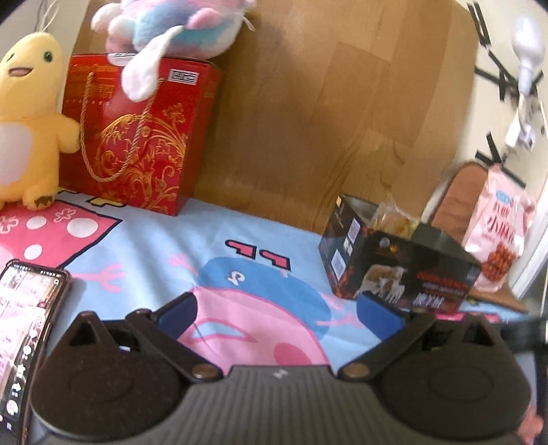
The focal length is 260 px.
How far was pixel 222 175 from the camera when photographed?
388 mm

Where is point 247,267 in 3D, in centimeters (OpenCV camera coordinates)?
(-3.2, 3.3, 25.3)

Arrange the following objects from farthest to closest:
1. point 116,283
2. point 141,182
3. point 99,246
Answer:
point 141,182
point 99,246
point 116,283

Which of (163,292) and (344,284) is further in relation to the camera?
(344,284)

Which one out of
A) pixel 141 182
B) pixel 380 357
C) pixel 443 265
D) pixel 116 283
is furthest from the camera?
pixel 141 182

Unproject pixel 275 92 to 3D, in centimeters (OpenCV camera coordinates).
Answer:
(-0.7, -20.9, 33.2)

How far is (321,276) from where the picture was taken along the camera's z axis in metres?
0.281

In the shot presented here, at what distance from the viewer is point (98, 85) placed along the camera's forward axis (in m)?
0.203

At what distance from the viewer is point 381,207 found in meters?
0.308

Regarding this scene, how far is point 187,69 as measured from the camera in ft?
0.719

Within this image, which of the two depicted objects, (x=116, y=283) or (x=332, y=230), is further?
(x=332, y=230)

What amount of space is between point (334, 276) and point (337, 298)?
0.085 feet

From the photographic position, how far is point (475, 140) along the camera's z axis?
0.360 meters

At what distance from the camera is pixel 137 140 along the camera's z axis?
0.820 ft

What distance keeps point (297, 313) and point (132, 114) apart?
0.278 m

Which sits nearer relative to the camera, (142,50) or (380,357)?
(380,357)

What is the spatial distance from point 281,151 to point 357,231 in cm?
19.9

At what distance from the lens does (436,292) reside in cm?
25.6

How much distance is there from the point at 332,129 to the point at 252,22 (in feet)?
0.694

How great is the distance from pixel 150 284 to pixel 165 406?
0.523 ft

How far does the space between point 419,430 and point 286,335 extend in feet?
0.519

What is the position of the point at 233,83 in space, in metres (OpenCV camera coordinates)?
(-0.068, -0.224, 0.324)

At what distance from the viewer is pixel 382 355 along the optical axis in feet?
0.212
